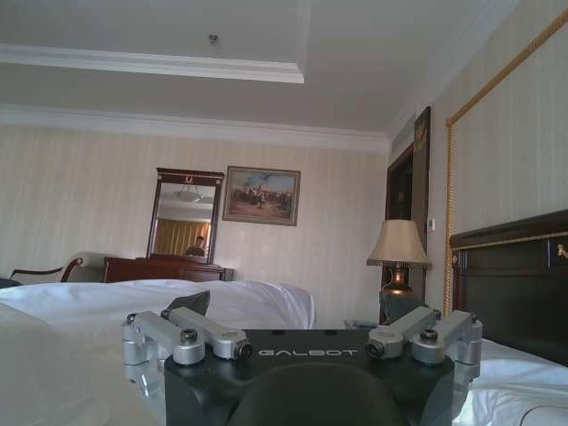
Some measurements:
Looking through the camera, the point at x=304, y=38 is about 252.9 centimetres away.
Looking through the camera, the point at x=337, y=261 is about 374.8 centimetres away.
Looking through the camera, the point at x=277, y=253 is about 376.7 centimetres away.
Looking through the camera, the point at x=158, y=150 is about 395.6 centimetres away.
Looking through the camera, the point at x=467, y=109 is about 215.2 centimetres away.
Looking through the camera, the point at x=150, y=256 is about 372.7 centimetres away.
